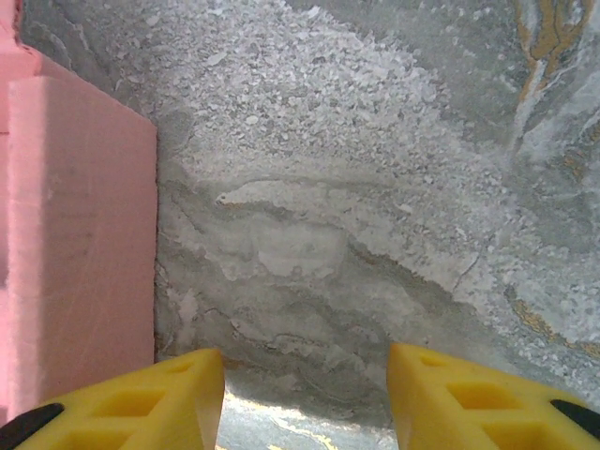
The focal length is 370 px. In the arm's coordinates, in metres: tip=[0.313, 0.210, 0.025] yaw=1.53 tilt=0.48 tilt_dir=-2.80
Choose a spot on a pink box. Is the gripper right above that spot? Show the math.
Pink box: pixel (78, 152)
Where the gripper would land: (311, 351)
Offset right in the image ≈ -0.042 m
Offset up in the image ≈ 0.051 m
Image right, in the arm's axes = (cos(yaw), sin(yaw)) = (cos(1.53), sin(1.53)) = (0.041, 0.999)
Image up, in the arm's axes = (-sin(yaw), cos(yaw)) = (-0.999, 0.041)
Move = offset right * image right + offset up * image up = -0.042 * (0.041, 0.999) + 0.051 * (-0.999, 0.041) = (-0.053, -0.040) m
Target = tip + move = (0.313, 0.210) + (-0.053, -0.040) = (0.260, 0.170) m
Distance to move = sqrt((-0.053)^2 + (-0.040)^2) = 0.066 m
Lined up (within 0.02 m)? 0.066 >= 0.02, so no
